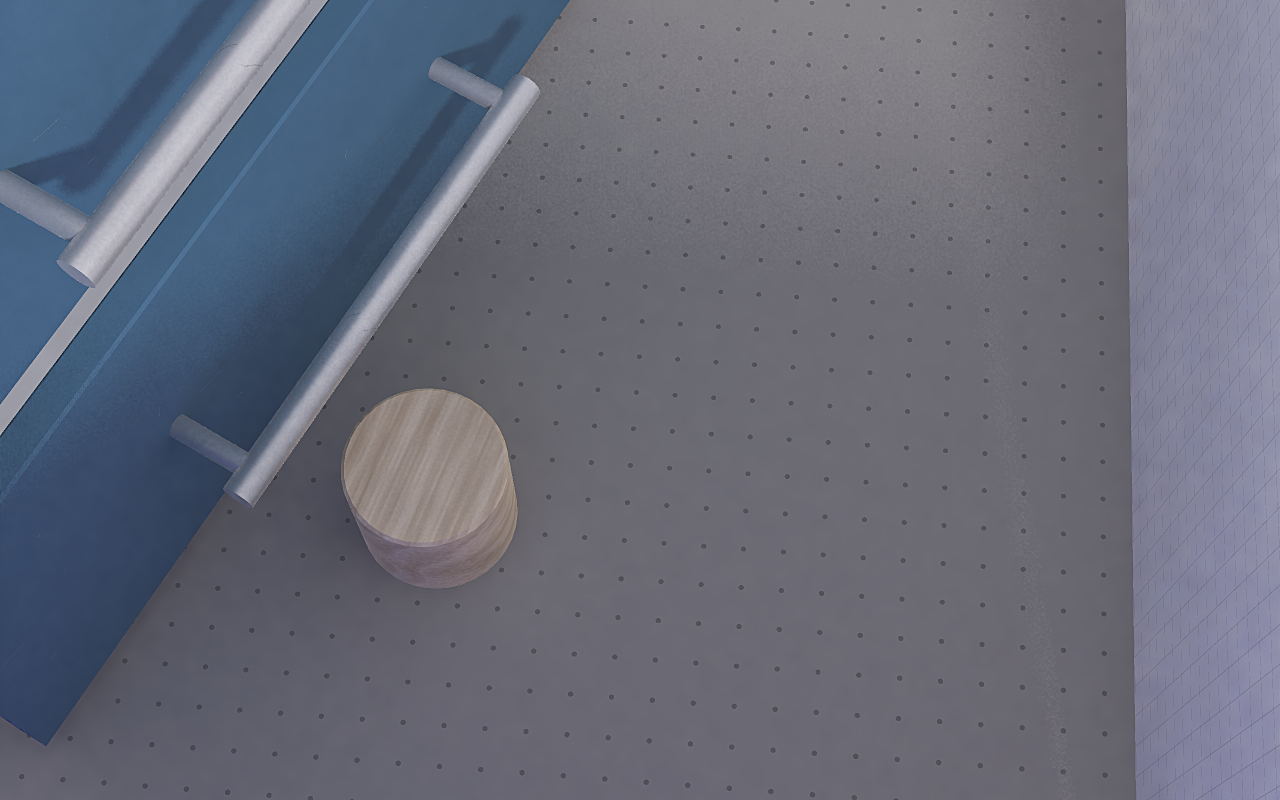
How much distance separates the camera from the cylinder at (430, 487)?
64.8 centimetres.
Distance of point (54, 113) from the lens?
49.0 centimetres.
Quick one: depth of point (372, 719)?
67.3 centimetres.
Is it more than 100 centimetres from the camera to point (152, 561)?
No.
Estimate the distance from the camera to point (953, 285).
73.0 centimetres.
How far into the scene is point (370, 519), counting from the camera?
64.4 centimetres.
camera to point (325, 312) distance pls
69.2 centimetres.
Does point (645, 191) lie beyond 100 centimetres of the camera?
No.
